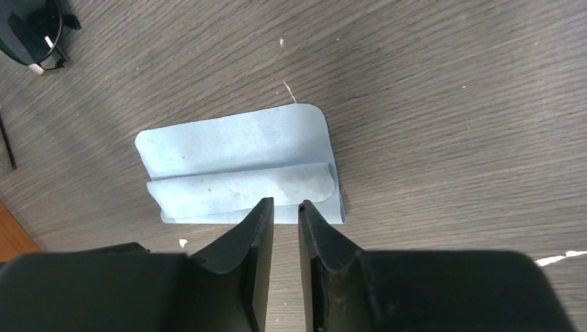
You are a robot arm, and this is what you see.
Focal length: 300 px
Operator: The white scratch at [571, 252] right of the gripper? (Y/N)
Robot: Y
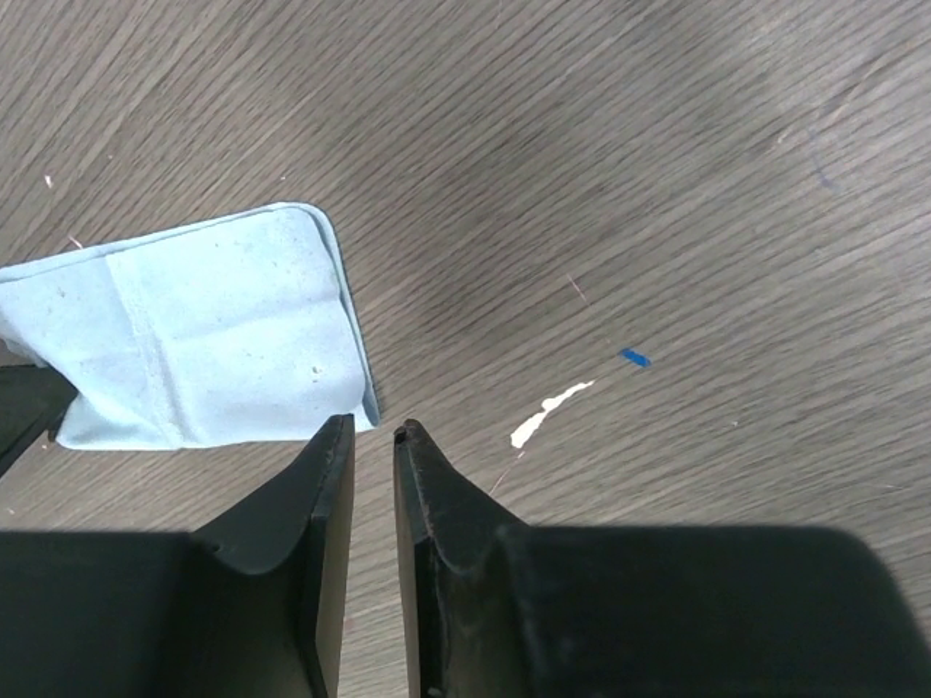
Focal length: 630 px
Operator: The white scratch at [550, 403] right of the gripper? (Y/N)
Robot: Y
